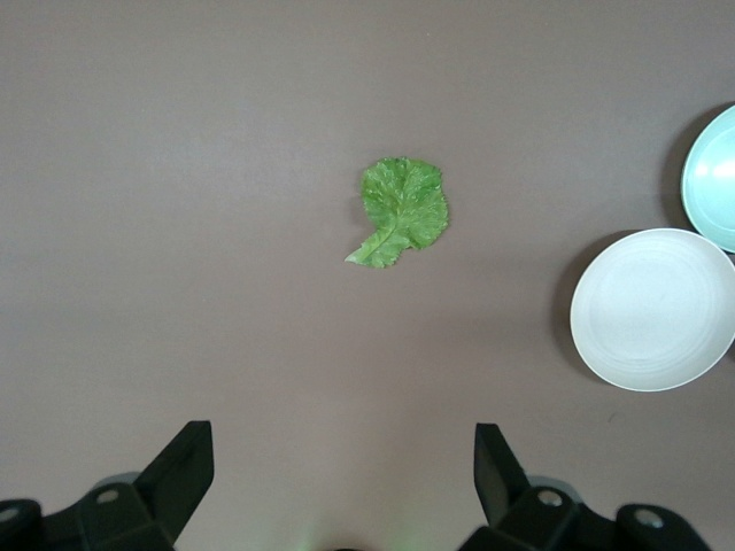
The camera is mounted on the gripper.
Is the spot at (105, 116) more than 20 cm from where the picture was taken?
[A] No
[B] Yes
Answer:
B
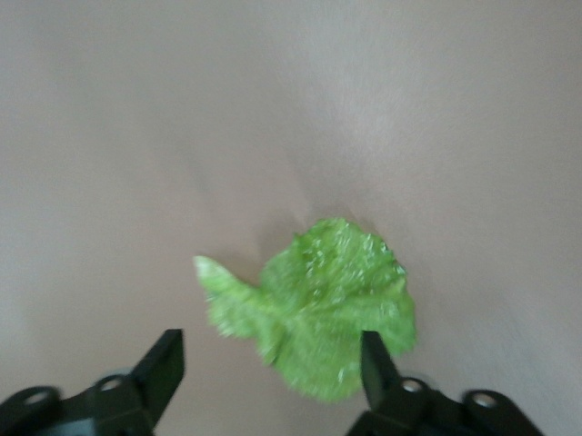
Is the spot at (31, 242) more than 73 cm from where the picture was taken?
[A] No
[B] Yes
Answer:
A
